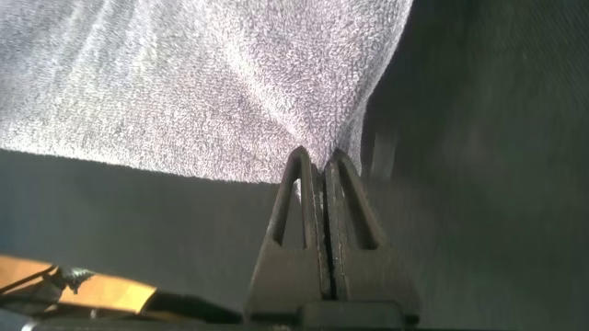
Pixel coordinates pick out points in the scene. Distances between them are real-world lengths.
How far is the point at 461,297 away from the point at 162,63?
277 mm

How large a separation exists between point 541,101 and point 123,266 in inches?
15.24

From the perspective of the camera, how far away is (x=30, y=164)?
315 mm

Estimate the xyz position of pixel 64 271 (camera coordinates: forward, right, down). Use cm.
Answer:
(36.5, -28.1, 12.7)

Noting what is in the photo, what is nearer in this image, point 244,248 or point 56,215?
point 244,248

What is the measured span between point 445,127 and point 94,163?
1.005 feet

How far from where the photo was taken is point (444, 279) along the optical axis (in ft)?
0.728

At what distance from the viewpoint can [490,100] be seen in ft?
0.585

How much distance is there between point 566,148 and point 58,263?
49.5 centimetres

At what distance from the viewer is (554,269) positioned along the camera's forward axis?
0.198 m

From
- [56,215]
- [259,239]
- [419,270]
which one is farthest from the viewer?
[56,215]

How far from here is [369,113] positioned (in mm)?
201

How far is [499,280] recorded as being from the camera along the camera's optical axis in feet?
0.692

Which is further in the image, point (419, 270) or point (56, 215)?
point (56, 215)

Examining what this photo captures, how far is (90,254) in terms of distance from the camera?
33.2 cm

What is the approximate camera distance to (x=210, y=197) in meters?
0.259

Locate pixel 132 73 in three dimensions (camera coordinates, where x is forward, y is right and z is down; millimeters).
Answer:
(216, -116, -70)

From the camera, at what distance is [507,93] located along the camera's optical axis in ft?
0.573

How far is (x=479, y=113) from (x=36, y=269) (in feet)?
1.670

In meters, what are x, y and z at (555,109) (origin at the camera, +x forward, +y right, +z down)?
(0.171, 0.152, -0.034)

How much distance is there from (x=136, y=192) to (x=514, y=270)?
31.6 cm

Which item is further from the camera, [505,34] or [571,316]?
[571,316]

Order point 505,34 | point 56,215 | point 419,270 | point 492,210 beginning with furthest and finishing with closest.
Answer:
point 56,215 → point 419,270 → point 492,210 → point 505,34
